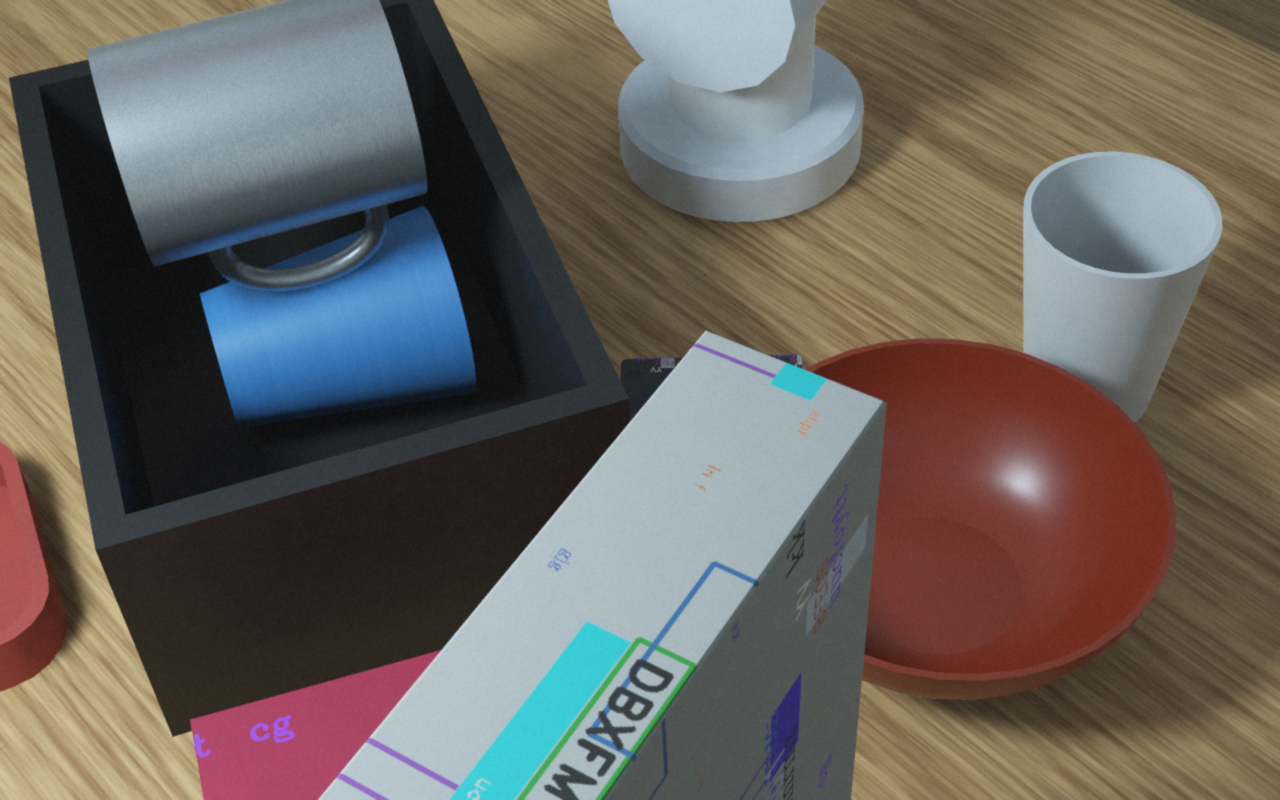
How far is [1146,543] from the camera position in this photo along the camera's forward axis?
71.2 cm

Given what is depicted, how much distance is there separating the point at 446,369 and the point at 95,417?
0.547ft

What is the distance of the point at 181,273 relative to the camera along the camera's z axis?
90.6 cm

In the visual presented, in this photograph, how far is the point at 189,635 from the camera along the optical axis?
26.77 inches

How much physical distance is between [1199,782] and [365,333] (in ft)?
1.270

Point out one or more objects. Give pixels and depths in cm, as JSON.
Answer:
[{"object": "mug", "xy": [262, 132], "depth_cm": 68.3}, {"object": "bowl", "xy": [1002, 519], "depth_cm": 77.2}]

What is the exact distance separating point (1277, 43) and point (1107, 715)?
1803 millimetres

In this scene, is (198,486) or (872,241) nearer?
(198,486)

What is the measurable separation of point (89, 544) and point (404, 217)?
0.658 ft

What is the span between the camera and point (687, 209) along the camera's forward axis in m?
0.919

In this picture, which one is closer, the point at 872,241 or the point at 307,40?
the point at 307,40

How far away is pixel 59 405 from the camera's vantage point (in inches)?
33.44

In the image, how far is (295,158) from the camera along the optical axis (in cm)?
69.1

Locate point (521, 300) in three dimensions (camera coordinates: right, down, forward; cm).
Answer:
(-5.1, -4.3, 77.3)

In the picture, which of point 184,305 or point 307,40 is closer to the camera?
point 307,40

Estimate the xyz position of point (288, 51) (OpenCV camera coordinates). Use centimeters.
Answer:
(-13.5, -13.4, 68.8)

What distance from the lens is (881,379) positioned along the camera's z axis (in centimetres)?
77.6

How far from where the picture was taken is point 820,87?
0.940 meters
